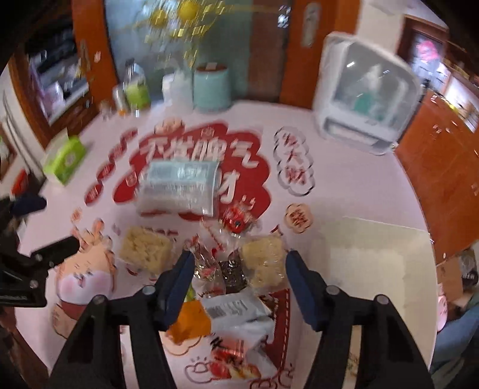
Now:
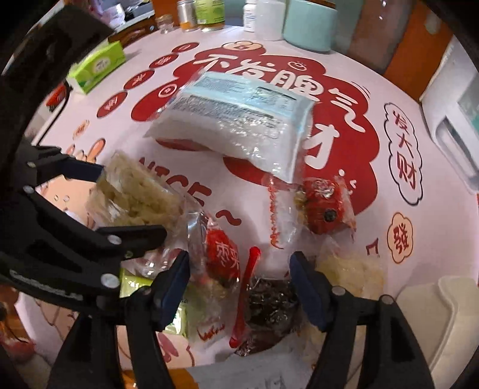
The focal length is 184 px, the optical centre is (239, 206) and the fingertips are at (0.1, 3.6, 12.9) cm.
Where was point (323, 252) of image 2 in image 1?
[244, 243]
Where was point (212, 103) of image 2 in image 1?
[164, 186]
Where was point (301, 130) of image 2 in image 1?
[213, 185]
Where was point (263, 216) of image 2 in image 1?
[207, 236]
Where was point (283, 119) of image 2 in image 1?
[202, 182]
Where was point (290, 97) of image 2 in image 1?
[203, 166]
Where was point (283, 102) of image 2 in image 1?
[200, 171]
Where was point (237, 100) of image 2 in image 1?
[176, 180]
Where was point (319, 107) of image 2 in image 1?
[225, 160]
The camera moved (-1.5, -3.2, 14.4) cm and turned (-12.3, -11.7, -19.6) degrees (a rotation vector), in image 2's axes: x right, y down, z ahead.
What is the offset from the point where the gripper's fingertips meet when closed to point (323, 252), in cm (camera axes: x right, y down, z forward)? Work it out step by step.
Same point in image 1: (244, 243)
Lens distortion: too large to triangulate
Estimated depth ≈ 12.8 cm
Right of the camera ≈ 6.5 cm
Down from the camera ≈ 3.6 cm
Offset = (right, down, depth) - fingertips = (6.5, 3.6, 12.8) - (0.1, 3.6, 12.9) = (6.4, 0.0, -0.1) cm
Between the fingers? no
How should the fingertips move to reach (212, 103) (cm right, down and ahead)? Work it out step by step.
Same point in image 1: (164, 186)
Lens distortion: too large to triangulate
Estimated depth ≈ 15.1 cm
Right of the camera ≈ -2.6 cm
Down from the camera ≈ -9.6 cm
Offset = (right, down, depth) - fingertips = (-2.6, -9.6, 15.1) - (0.1, 3.6, 12.9) = (-2.7, -13.2, 2.2) cm
Between the fingers? no
